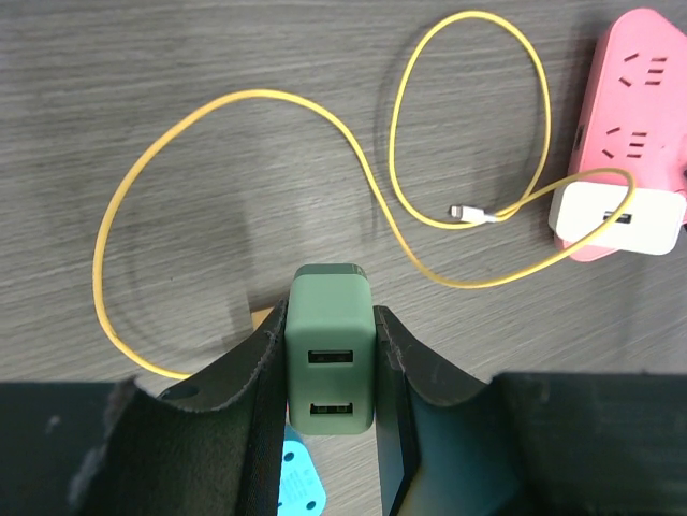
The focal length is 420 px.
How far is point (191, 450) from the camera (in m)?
0.051
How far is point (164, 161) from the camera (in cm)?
18.1
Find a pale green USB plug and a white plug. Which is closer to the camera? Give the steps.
Pale green USB plug: pixel (330, 332), depth ≈ 11.7 cm
White plug: pixel (647, 228), depth ≈ 20.7 cm
Comparison: 11.7 < 20.7
Closer: pale green USB plug
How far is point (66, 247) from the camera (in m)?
0.173
